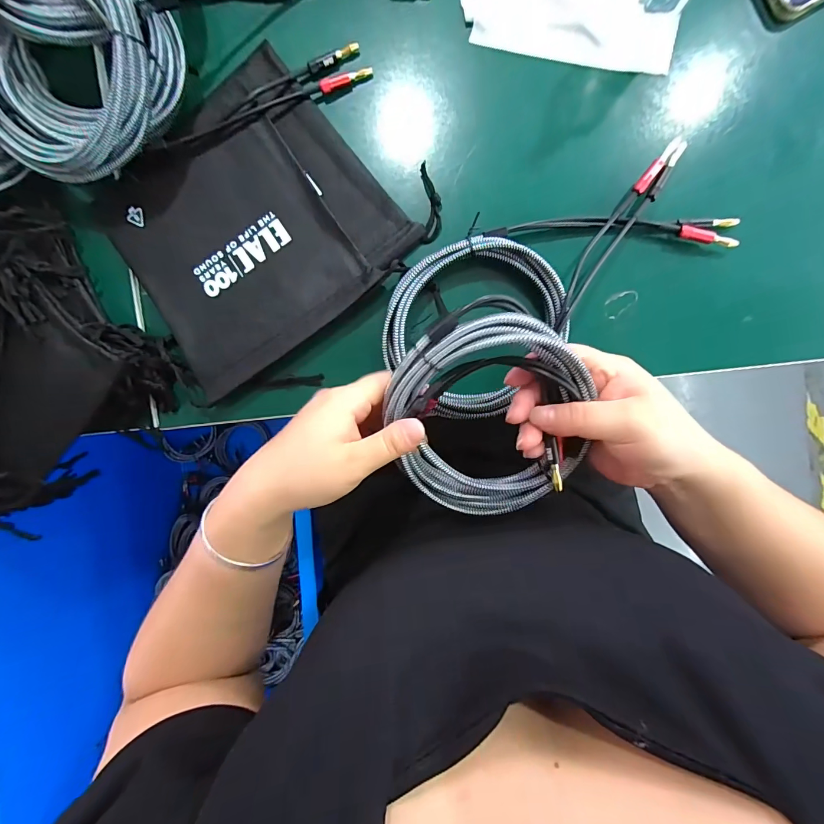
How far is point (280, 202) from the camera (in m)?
0.317
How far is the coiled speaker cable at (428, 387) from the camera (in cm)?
26.6
